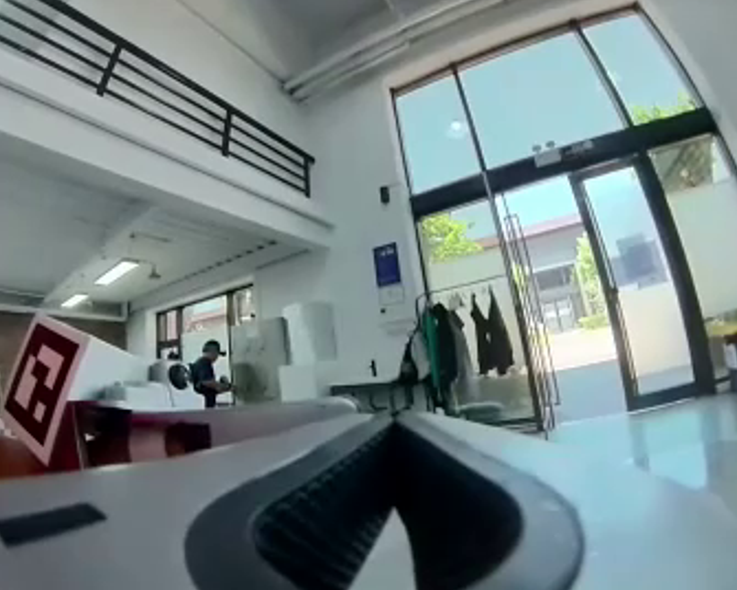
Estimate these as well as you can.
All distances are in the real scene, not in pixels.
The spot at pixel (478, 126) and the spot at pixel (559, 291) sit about 6.8 feet from each other.
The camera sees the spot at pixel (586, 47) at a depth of 8.9 feet.
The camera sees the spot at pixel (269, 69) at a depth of 12.4 feet.
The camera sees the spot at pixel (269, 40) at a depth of 11.7 feet.
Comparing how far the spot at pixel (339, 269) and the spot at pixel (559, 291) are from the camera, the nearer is the spot at pixel (559, 291).
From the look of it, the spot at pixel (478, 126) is 11.0 feet from the camera.
